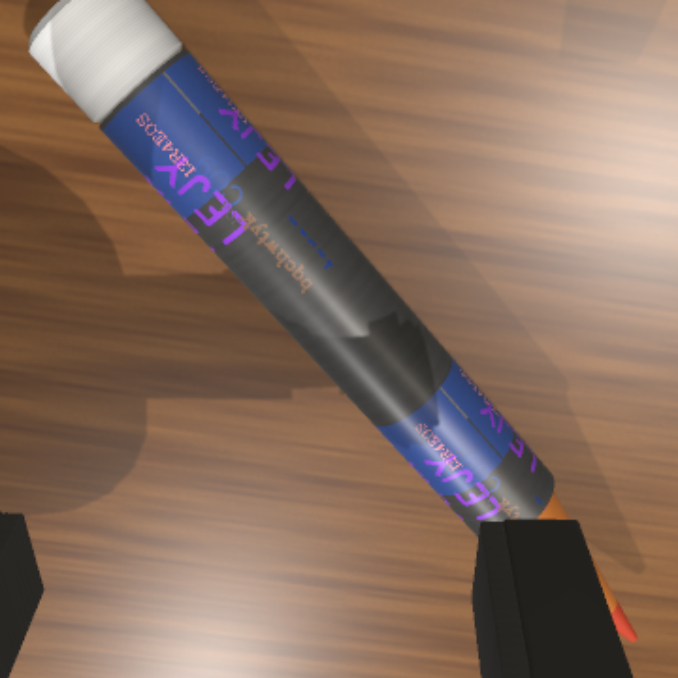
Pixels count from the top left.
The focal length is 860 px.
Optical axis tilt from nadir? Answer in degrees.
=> About 22 deg
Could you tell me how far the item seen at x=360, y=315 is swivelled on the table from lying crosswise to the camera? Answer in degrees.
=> About 50 deg
